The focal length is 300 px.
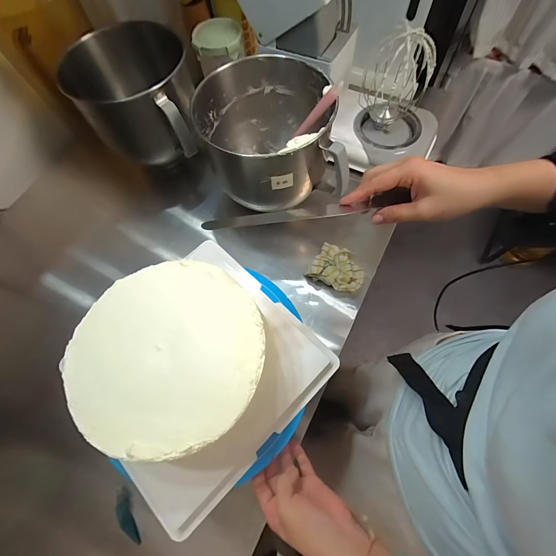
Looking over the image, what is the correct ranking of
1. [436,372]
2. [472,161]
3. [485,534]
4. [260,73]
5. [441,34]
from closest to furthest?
[485,534] < [436,372] < [260,73] < [441,34] < [472,161]

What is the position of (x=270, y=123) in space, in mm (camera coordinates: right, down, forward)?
(-16, -327, 633)

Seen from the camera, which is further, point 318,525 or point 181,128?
point 181,128

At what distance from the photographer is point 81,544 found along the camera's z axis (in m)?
0.774

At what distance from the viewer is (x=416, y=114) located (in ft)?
2.091

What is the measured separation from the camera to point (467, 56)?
3.315ft

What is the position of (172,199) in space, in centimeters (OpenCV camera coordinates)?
(-30.2, -22.5, 86.1)

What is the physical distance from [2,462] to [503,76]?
73.27 inches

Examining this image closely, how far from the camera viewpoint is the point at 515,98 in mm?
1070

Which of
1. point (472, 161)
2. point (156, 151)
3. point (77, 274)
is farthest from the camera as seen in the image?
point (77, 274)

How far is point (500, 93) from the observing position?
1.066 metres

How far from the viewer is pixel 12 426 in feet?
2.580

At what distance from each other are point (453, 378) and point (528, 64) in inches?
47.28

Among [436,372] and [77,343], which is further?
[436,372]

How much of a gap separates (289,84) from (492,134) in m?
1.110

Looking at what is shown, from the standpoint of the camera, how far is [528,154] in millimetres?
1255

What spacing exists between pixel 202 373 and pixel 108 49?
23.51 inches

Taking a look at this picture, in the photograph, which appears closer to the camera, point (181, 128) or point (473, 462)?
point (473, 462)

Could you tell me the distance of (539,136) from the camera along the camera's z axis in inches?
46.88

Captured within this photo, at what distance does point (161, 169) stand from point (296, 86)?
0.384 m

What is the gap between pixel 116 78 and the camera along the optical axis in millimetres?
570

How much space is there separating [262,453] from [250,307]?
18.4 cm

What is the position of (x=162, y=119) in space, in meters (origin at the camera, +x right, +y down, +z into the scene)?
(-0.214, -0.293, 0.553)
